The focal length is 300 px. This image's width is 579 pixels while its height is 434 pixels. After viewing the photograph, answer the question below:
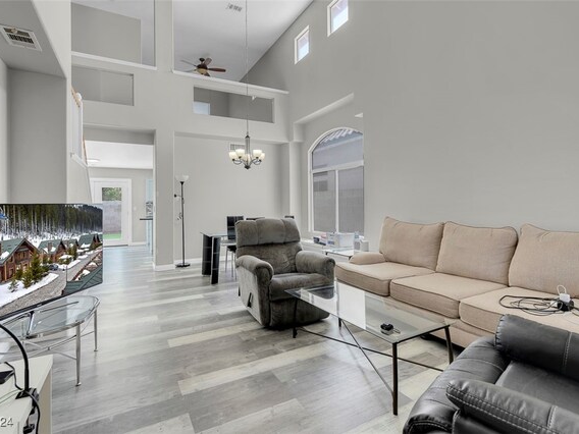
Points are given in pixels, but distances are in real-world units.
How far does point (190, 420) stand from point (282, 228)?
7.25 ft

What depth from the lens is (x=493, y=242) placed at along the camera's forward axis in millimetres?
2770

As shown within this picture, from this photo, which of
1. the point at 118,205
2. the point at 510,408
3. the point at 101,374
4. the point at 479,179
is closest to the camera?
the point at 510,408

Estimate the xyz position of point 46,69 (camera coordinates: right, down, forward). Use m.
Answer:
(-1.76, -1.07, 2.08)

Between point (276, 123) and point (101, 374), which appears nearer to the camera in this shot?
point (101, 374)

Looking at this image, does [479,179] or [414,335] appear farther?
[479,179]

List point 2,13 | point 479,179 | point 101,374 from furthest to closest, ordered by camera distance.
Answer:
point 479,179, point 101,374, point 2,13

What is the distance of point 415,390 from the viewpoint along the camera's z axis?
192 cm

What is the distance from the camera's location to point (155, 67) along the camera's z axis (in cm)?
547

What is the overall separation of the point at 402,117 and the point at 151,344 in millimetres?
3929

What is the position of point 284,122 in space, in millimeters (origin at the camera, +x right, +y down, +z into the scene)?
(-114, -2167, 6781)

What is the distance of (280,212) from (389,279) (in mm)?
4444

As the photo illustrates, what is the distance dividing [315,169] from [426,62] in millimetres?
3170

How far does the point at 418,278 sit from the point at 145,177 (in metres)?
8.38

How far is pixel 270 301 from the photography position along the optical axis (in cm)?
280

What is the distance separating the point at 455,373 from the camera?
1340mm

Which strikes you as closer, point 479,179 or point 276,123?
point 479,179

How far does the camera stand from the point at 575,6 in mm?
2505

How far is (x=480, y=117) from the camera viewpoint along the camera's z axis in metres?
3.15

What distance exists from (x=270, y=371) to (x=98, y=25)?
24.3 ft

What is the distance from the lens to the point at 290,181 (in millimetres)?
6815

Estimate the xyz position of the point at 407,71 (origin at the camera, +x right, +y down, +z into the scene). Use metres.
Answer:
(1.54, -1.90, 3.92)

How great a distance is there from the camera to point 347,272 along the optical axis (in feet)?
11.1
